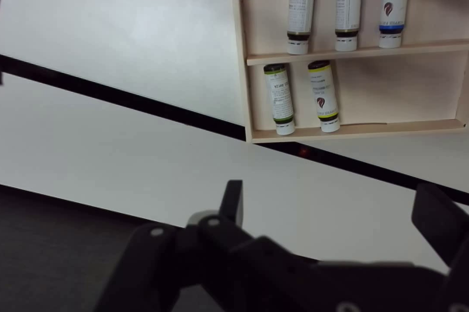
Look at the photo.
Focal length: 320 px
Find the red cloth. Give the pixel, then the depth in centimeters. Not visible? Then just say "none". none
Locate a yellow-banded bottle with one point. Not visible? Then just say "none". (x=322, y=93)
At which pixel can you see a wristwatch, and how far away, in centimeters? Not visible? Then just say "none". none
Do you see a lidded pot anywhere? No
